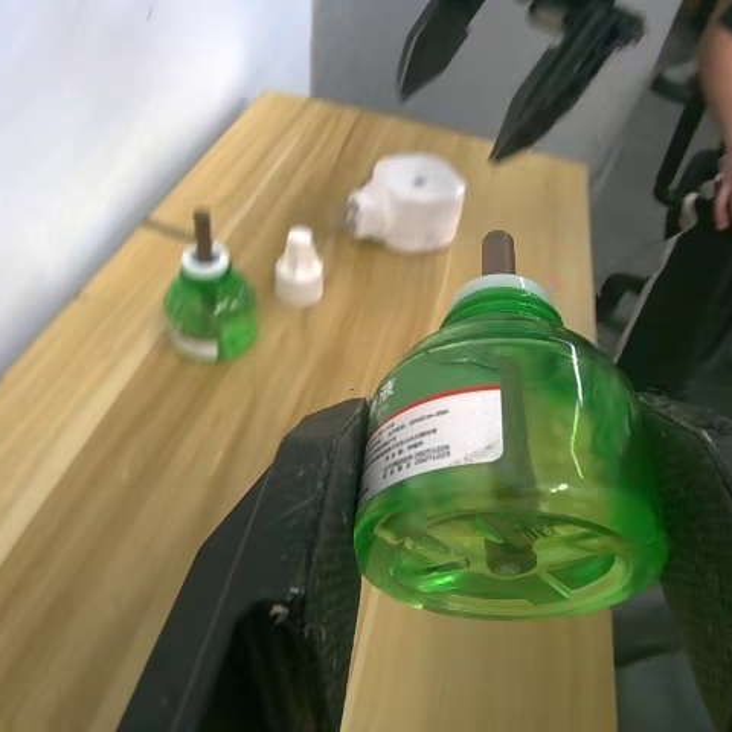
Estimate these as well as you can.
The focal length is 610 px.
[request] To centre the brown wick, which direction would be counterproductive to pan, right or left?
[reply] Left.
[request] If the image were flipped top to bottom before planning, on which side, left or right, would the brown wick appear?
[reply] Right.
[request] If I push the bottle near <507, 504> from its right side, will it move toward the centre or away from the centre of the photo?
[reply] Toward the centre.
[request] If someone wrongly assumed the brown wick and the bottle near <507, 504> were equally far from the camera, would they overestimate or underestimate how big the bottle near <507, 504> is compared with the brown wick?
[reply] Overestimate.
